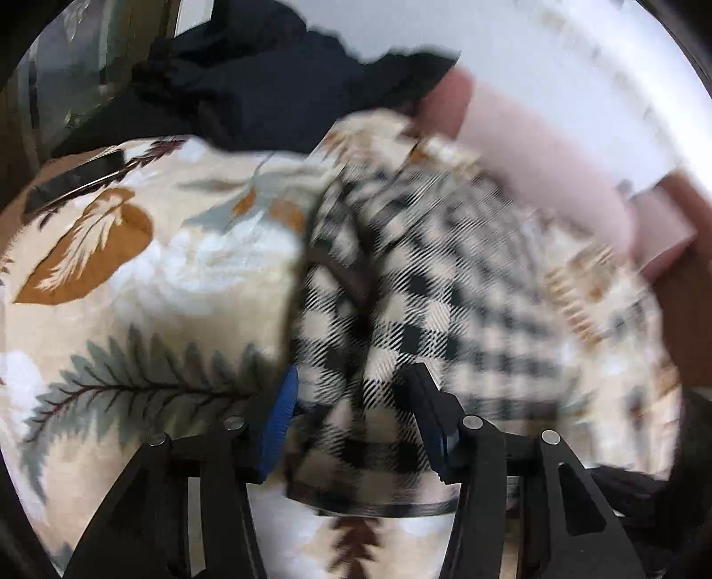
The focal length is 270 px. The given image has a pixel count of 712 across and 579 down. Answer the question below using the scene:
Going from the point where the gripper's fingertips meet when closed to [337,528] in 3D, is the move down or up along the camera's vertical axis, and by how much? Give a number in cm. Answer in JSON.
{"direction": "down", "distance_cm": 8.7}

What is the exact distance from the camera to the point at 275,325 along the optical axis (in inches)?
6.30

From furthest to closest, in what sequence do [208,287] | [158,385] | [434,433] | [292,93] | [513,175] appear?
[513,175]
[292,93]
[208,287]
[158,385]
[434,433]

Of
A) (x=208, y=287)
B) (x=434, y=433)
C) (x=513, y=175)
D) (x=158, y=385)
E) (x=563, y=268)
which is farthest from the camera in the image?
(x=513, y=175)

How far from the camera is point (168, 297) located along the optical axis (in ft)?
0.494

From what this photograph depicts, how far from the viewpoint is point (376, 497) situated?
0.100 m

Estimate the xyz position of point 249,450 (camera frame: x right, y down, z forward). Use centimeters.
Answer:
(-2.9, 4.2, 6.5)

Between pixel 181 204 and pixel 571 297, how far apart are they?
0.525 m

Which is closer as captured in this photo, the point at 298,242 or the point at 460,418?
the point at 460,418

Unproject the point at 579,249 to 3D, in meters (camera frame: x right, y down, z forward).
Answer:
(0.529, -0.116, 0.474)

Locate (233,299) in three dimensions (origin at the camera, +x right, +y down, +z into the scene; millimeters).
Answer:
(-76, 0, 162)

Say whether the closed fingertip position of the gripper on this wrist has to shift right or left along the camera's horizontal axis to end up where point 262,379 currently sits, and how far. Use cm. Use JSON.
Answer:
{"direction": "left", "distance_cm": 5.1}

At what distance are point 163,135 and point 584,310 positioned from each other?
0.702m

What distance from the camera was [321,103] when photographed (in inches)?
11.58

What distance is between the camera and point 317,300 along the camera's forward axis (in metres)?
0.153

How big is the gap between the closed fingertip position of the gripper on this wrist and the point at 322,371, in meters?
0.016

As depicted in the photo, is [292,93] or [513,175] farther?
[513,175]

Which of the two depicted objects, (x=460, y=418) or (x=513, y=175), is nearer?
(x=460, y=418)

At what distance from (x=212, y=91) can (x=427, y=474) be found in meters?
0.400

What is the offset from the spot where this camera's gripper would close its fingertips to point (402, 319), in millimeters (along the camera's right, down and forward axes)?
(25, -24, 11)

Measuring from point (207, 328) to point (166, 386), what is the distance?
1.80 inches

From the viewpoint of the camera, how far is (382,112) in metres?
0.399

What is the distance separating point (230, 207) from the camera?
0.213m

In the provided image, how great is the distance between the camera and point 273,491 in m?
0.111

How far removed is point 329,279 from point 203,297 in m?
0.084

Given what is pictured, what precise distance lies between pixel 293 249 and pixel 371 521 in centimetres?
18.2

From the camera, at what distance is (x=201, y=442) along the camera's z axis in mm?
67
